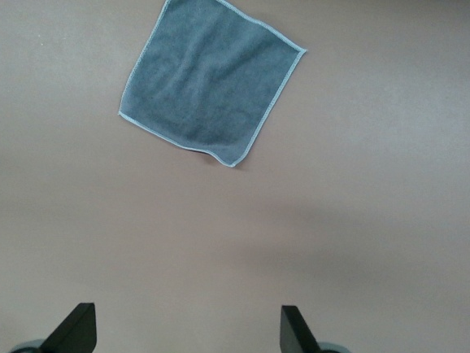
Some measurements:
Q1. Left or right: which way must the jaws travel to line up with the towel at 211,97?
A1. Right

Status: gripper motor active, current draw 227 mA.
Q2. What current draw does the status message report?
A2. 227 mA

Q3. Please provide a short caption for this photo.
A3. A blue-grey cloth with a lighter border lies on a plain surface in front of a gripper.

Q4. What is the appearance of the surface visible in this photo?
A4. A plain, smooth beige surface

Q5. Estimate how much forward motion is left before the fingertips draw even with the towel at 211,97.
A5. 0.382 m

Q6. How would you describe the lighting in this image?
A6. Dim and soft, with faint shadows

